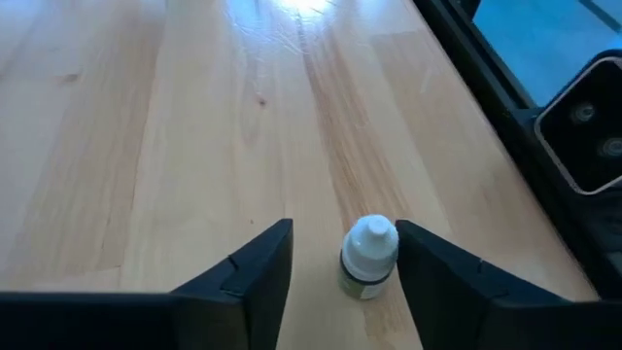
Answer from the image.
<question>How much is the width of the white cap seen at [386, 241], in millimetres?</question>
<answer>18 millimetres.</answer>
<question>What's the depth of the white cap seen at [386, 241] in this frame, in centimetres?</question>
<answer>8.9 centimetres.</answer>
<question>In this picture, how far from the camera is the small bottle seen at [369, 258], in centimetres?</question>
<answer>9.2 centimetres.</answer>
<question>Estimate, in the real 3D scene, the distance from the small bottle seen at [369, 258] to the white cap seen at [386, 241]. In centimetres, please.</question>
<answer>0.7 centimetres.</answer>
